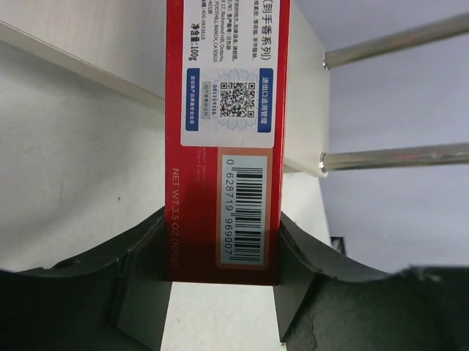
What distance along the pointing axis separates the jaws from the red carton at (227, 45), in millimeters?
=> 20 mm
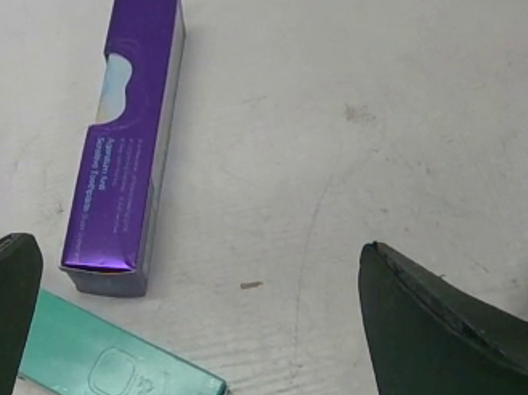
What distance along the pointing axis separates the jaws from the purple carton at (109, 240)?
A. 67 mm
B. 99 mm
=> B
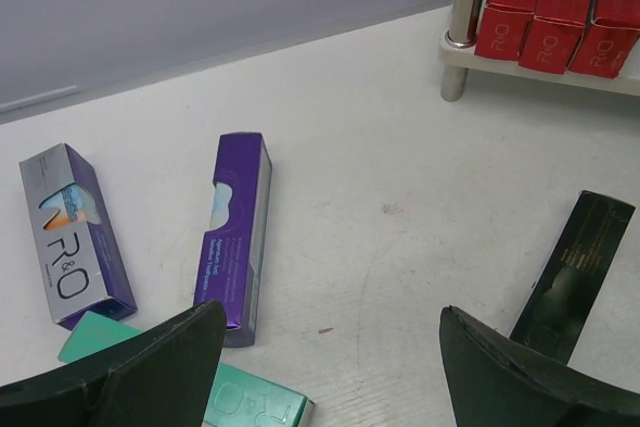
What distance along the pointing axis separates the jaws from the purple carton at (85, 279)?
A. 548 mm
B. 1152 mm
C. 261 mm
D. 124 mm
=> D
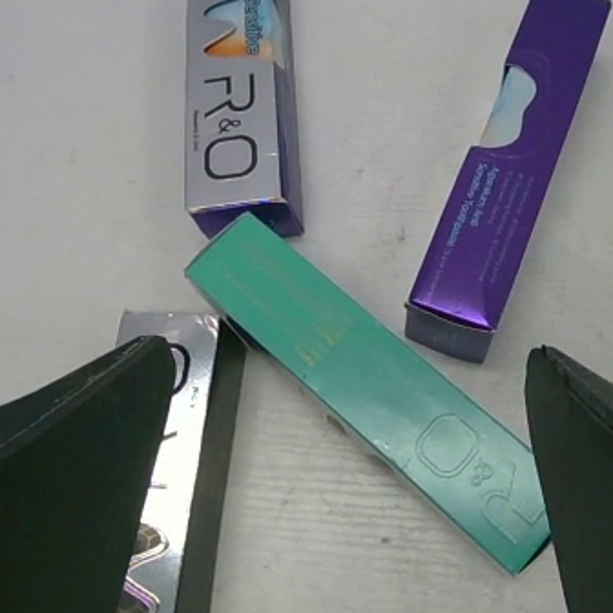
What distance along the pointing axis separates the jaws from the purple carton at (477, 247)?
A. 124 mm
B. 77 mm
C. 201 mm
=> A
